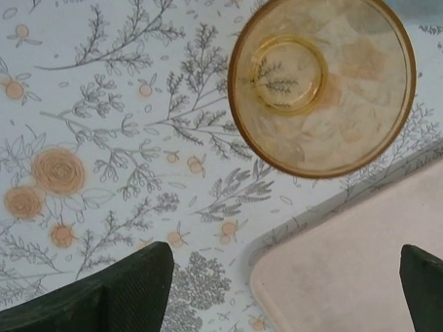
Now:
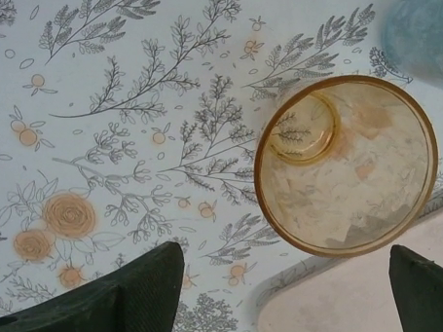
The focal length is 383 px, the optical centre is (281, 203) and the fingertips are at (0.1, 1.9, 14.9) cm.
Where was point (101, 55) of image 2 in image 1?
[85, 4]
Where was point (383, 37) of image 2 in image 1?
out of view
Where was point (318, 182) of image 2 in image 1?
[308, 134]
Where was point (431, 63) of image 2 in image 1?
out of view
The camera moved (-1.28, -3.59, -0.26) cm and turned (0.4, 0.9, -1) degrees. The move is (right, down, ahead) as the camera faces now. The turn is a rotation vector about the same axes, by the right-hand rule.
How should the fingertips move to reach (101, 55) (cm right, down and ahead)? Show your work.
Same point in image 1: (85, 4)
Lens distortion: small
Corrected for the turn = (85, 4) rotated by (-0.4, -0.9, 1) degrees = (82, 2)
Parallax in y = 2 − 55 = -53 px
Pixels from centre = 2 − 203 = -201 px
Depth = (focal length × move down − pixels from centre × move ahead) ÷ parallax = (383 × (-3.59) − (-201) × (-0.26)) ÷ (-53) = (-1374.97 − 52.26) ÷ (-53) = -1427.23 ÷ (-53) = 26.9 cm
Right of the camera = (x − centre x) × depth ÷ focal length = (101 − 281) × 26.9 ÷ 383 = -12.6 cm
Down from the camera = (y − centre y) × depth ÷ focal length = (55 − 203) × 26.9 ÷ 383 = -10.4 cm
From the fingertips = (right, down, depth) − fingertips = (-12.6, -10.4, 26.9) − (0.1, 1.9, 14.9) = (-12.7, -12.3, 12.0) cm
Between the fingers? no
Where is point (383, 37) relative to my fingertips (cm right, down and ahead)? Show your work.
Same point in image 1: out of view, so can't triangulate
Estimated depth ≈ 28.1 cm
Right of the camera = (x − centre x) × depth ÷ focal length = (383 − 281) × 28.1 ÷ 383 = 7.5 cm
Down from the camera = (y − centre y) × depth ÷ focal length = (37 − 203) × 28.1 ÷ 383 = -12.2 cm
From the fingertips = (right, down, depth) − fingertips = (7.5, -12.2, 28.1) − (0.1, 1.9, 14.9) = (7.4, -14.1, 13.2) cm
Between the fingers? no
